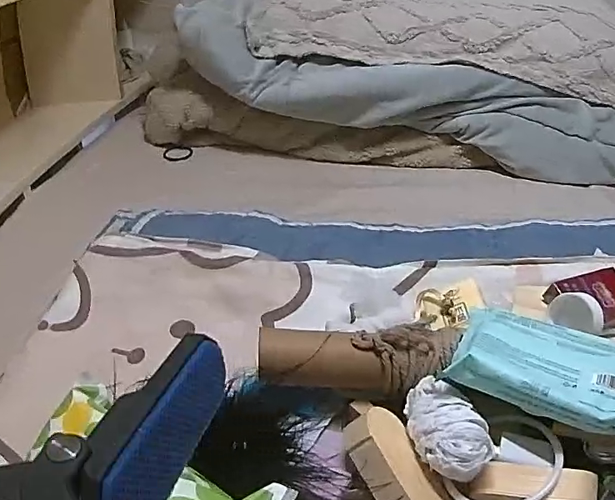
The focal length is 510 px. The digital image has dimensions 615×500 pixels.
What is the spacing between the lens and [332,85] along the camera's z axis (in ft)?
2.37

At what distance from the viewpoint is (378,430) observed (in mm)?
312

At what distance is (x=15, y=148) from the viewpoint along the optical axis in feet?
2.60

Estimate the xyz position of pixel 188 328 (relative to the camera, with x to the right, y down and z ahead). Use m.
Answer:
(-0.113, 0.074, 0.470)

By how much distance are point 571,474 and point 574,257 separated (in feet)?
0.91

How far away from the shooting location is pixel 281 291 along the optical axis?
49.6 centimetres

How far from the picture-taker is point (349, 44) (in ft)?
2.42

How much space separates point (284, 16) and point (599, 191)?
0.57 m

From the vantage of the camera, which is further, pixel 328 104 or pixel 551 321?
pixel 328 104

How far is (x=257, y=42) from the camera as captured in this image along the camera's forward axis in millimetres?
758

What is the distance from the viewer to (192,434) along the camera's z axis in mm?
103

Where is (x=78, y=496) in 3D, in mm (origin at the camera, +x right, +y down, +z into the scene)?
(-40, 41, 73)

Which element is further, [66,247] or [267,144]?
[267,144]

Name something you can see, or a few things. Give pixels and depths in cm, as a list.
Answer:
- teal pack (547, 360): 31.5 cm

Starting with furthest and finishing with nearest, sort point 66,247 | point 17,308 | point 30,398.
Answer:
point 66,247
point 17,308
point 30,398

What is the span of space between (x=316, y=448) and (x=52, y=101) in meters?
0.94

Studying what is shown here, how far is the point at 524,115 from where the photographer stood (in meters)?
0.70

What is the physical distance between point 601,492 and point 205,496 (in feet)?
0.82
